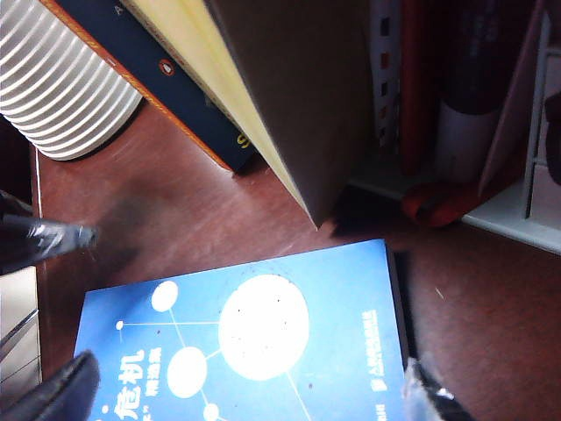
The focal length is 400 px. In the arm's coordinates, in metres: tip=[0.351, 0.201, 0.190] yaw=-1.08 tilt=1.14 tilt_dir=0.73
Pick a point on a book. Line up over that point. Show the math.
Book: at (294, 337)
Where the gripper would land: (384, 407)
Offset right in the image ≈ -0.046 m
Offset up in the image ≈ 0.036 m
Image right, in the arm's axes = (cos(yaw), sin(yaw)) = (cos(-1.08), sin(-1.08)) = (0.471, -0.882)
Image up, in the arm's axes = (-sin(yaw), cos(yaw)) = (0.882, 0.471)
Move = offset right × image right + offset up × image up = -0.046 × (0.471, -0.882) + 0.036 × (0.882, 0.471) = (0.010, 0.058) m
Goal = tip + move = (0.351, 0.201) + (0.010, 0.058) = (0.361, 0.259) m
Distance to move = √(0.010² + 0.058²) = 0.059 m
Lined up to begin with (within 0.02 m)? 0.059 ≥ 0.02, so no
